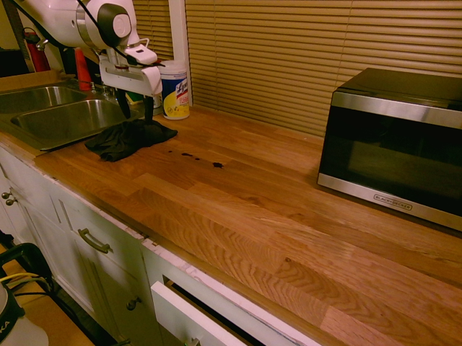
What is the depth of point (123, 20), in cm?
63.0
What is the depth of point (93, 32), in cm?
59.6
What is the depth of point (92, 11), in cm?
58.2
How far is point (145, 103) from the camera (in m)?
0.792
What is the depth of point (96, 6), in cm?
58.4
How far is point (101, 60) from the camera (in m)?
0.782
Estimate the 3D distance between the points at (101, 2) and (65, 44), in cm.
12.7
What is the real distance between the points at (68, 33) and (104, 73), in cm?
20.0
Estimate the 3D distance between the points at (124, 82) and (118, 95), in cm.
7.0
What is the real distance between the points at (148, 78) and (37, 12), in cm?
24.6
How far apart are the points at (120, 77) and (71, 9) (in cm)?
20.6
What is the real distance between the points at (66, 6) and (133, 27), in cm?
15.2
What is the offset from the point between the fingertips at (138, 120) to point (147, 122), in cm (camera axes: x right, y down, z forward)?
3.6, 1.2, -3.2
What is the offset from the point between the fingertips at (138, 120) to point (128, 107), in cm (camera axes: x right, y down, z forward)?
-3.3, -3.9, 0.0
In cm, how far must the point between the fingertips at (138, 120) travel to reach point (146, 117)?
5.1
